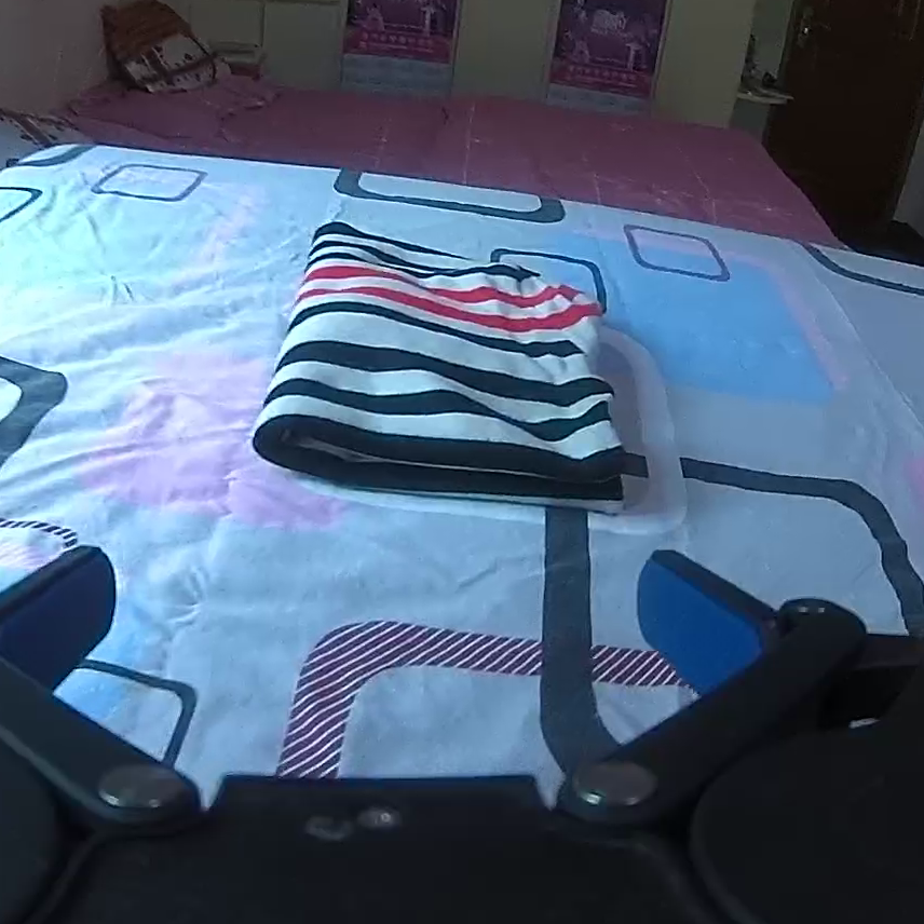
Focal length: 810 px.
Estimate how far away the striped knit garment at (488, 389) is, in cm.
48.8
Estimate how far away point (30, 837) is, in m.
0.05
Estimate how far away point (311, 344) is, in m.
0.48
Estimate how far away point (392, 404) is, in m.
0.46
